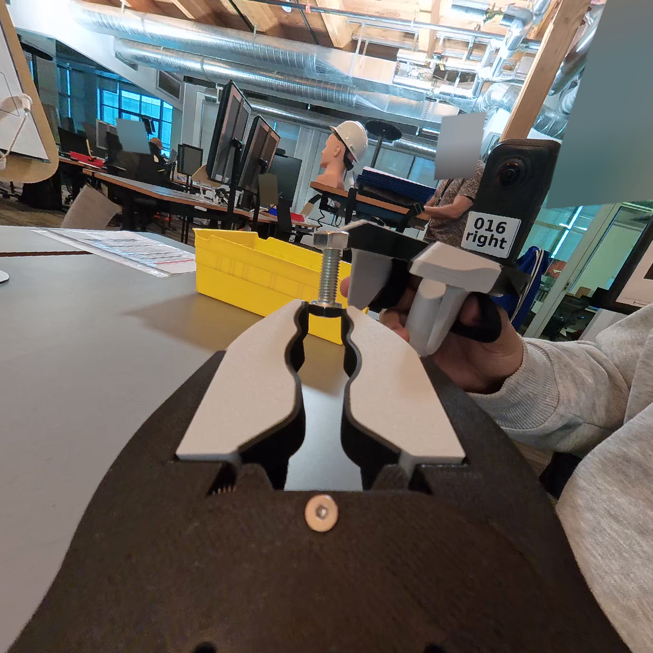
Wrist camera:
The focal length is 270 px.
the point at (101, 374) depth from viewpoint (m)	0.24
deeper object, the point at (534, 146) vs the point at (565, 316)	point at (565, 316)
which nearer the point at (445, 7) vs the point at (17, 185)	point at (445, 7)
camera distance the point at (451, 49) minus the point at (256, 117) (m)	2.44
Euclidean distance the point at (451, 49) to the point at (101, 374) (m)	5.40
